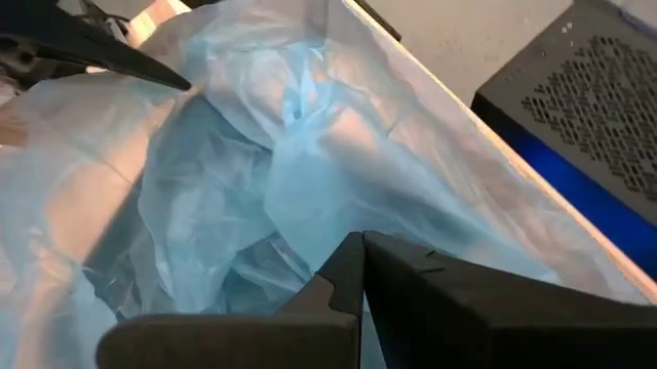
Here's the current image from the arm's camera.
In camera coordinates, the spot at x=412, y=15 has a depth of one hundred thirty-three centimetres.
The distance from the spot at x=549, y=81 to the spot at x=407, y=333 is sixty-three centimetres.
Of the spot at x=559, y=129 and the spot at x=407, y=333, the one farther from the camera is the spot at x=559, y=129.
Measured from the camera, the spot at x=549, y=81 is fifty-five centimetres away.
